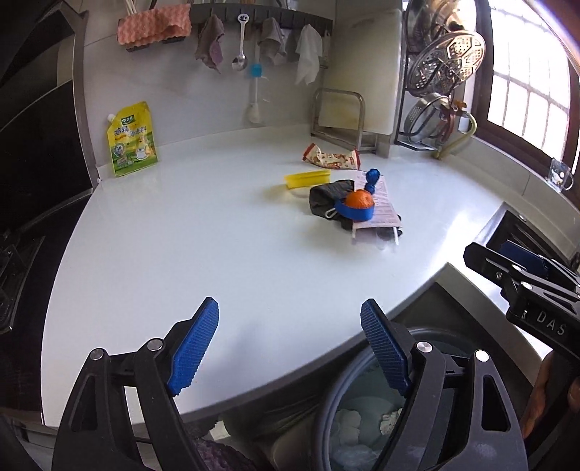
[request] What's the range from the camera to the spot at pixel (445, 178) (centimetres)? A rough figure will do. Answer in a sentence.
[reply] The estimated depth of the spot at pixel (445, 178) from the camera is 49 cm.
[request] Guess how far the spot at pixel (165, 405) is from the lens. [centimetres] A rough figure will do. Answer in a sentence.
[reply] Measured from the camera, the spot at pixel (165, 405) is 4 cm away.
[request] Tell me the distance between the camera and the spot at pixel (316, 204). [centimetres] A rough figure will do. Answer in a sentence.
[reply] Seen from the camera, the spot at pixel (316, 204) lies at a depth of 30 cm.
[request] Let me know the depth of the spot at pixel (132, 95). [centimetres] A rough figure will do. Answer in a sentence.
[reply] The camera sees the spot at pixel (132, 95) at a depth of 36 cm.
